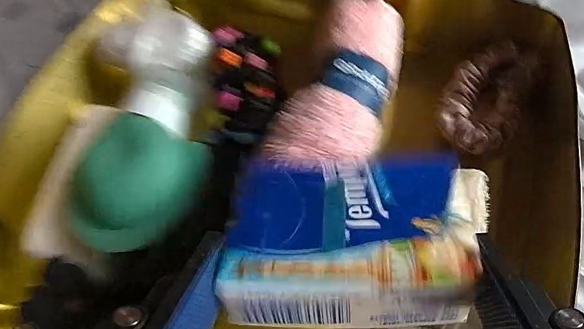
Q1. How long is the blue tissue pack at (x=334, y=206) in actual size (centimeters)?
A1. 6.2 centimeters

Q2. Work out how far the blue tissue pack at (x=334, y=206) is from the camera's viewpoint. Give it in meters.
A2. 0.109 meters

